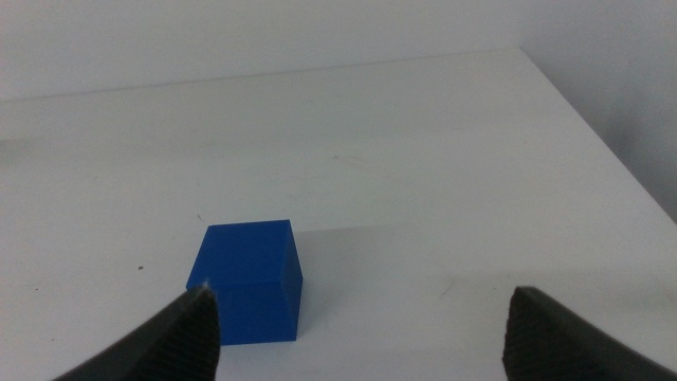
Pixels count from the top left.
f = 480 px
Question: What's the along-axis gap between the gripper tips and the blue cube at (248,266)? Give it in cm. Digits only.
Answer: 12.7

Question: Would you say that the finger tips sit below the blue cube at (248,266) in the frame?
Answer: Yes

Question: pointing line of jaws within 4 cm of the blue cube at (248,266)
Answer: No

